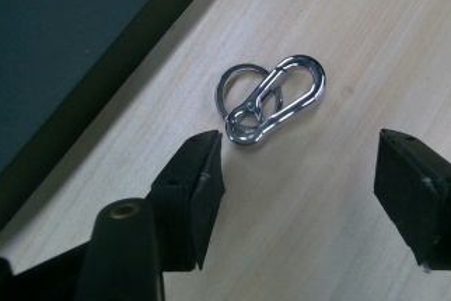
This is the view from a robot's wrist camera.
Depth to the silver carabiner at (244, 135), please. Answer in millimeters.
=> 126 millimeters
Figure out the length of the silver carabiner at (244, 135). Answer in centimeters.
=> 5 centimeters
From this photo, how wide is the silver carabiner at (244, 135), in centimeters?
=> 3 centimeters
